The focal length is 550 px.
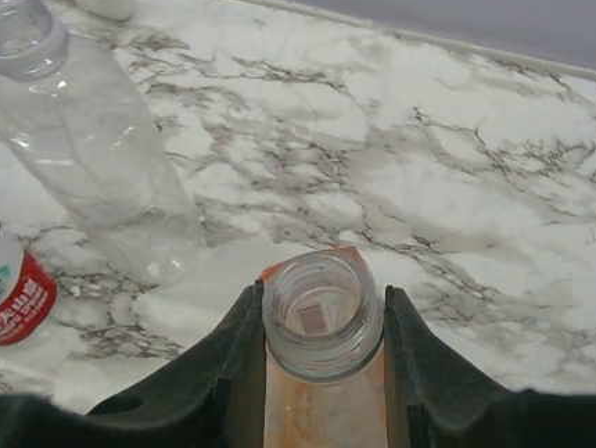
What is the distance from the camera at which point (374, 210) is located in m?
0.398

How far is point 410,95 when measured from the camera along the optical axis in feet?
1.483

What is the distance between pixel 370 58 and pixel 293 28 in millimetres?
79

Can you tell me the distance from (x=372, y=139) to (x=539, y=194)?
13.6cm

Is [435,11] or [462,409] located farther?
[435,11]

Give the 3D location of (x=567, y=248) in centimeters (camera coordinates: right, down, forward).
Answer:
(19.4, 1.8, 37.2)

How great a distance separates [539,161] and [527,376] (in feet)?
0.569

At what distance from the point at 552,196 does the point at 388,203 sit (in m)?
0.125

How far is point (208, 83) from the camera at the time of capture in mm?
468

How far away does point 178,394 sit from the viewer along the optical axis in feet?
0.271

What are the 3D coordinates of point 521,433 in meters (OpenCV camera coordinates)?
(0.016, 0.015, 0.037)

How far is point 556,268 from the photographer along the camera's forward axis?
0.366 m

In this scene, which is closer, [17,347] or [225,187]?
[17,347]

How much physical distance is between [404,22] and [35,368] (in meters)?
0.405

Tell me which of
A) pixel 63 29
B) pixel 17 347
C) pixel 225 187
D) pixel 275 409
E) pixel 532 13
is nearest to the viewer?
pixel 275 409

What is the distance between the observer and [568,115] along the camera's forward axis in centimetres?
43.2

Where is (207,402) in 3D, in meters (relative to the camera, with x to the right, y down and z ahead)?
(-0.014, 0.027, 0.083)

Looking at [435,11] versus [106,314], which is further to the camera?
[435,11]

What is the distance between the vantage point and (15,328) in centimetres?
33.1

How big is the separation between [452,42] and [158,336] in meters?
0.352

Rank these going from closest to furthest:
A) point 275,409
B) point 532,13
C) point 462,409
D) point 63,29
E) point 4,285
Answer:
point 462,409 → point 275,409 → point 63,29 → point 4,285 → point 532,13

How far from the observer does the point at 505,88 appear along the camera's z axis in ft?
1.479

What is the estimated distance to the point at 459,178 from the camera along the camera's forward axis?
407 millimetres
